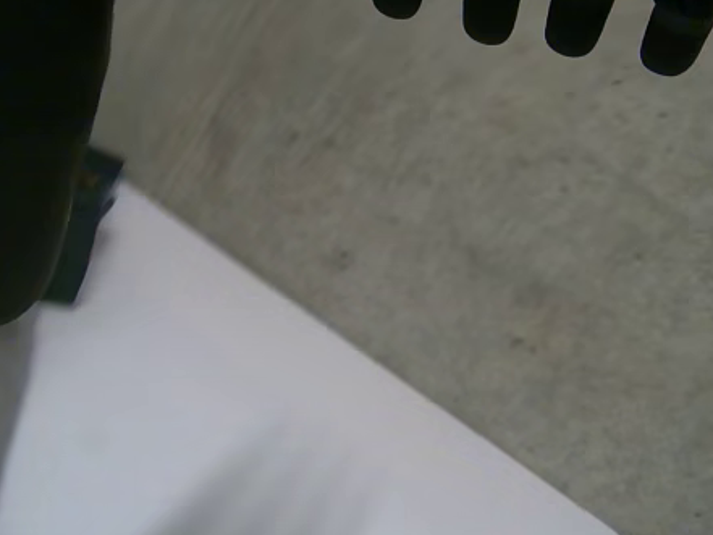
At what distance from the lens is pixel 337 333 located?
27.64 inches

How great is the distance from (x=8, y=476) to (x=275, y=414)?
209 millimetres

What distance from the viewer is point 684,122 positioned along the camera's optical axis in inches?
22.69

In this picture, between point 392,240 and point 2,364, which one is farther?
point 392,240

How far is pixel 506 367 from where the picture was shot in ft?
2.17

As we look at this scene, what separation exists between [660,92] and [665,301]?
0.20 m

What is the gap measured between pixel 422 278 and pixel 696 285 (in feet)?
0.87

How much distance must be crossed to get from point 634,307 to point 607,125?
0.590ft

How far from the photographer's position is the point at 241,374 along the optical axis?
0.52 metres

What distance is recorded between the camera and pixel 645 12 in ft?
1.86

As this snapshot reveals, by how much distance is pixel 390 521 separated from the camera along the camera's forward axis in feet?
1.51

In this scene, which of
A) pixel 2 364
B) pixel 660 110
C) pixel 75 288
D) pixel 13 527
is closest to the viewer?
pixel 13 527

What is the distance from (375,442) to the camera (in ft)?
1.79

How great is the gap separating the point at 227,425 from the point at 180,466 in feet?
0.20

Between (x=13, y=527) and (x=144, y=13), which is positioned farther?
(x=144, y=13)

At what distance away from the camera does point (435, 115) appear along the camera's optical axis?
0.63 m

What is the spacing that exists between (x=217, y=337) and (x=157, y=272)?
9.1cm

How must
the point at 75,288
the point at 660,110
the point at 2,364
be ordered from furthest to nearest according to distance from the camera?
the point at 660,110 > the point at 75,288 > the point at 2,364

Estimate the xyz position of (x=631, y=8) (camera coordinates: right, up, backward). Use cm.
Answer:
(25.0, 23.5, -56.9)

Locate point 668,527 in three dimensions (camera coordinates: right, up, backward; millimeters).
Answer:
(326, -272, -652)

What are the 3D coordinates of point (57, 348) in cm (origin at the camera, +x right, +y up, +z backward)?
(-19.6, -5.3, -42.0)

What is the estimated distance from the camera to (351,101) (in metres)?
0.65

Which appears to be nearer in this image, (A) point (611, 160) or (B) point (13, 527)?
(B) point (13, 527)
